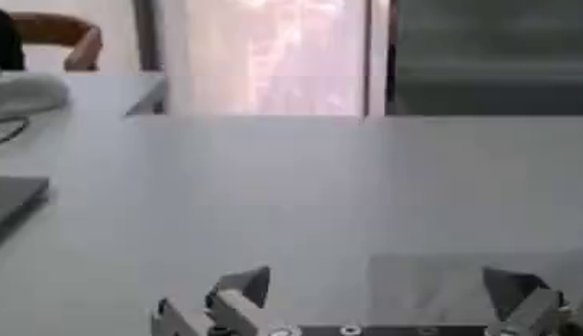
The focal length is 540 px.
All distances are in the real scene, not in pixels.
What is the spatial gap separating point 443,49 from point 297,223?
0.972 meters

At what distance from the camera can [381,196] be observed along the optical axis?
42.5 cm

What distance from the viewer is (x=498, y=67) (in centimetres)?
110.5

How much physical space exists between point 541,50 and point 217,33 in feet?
3.281

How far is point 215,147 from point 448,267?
0.905ft

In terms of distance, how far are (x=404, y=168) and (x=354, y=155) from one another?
0.053 meters

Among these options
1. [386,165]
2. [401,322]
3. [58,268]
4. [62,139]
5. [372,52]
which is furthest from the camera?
[372,52]

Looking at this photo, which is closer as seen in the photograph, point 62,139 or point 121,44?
point 62,139

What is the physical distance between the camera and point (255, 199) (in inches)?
16.76

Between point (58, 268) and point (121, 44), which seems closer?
point (58, 268)

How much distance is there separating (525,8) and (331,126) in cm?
110.2

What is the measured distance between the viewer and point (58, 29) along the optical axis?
162.3 centimetres

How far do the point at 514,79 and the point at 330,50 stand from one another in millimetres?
714

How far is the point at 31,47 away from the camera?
1.790 m

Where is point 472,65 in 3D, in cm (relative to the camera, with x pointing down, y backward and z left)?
(-22.3, -111.7, -39.4)

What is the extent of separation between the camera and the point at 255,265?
34.3 cm

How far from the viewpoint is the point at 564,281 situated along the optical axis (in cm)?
31.1

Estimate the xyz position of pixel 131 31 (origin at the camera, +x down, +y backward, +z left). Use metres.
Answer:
(-0.446, -1.776, 0.514)

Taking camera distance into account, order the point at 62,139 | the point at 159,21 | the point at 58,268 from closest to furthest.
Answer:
1. the point at 58,268
2. the point at 62,139
3. the point at 159,21

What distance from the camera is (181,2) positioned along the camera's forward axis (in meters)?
1.712

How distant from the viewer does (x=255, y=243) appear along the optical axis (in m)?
0.368

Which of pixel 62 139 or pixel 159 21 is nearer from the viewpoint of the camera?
pixel 62 139

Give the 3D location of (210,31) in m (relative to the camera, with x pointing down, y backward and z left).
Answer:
(-0.441, -1.735, 0.255)
